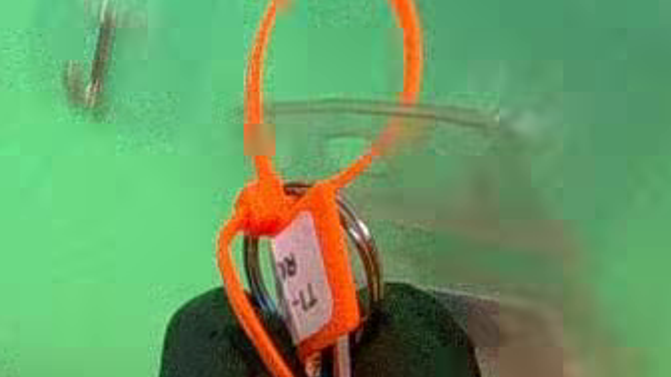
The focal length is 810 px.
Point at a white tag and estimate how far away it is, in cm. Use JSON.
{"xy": [294, 250], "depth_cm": 8.0}
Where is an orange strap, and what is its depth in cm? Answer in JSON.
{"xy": [264, 206], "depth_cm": 8.5}
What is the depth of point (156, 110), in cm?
18.3
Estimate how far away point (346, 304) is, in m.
0.08
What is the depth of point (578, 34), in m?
0.14
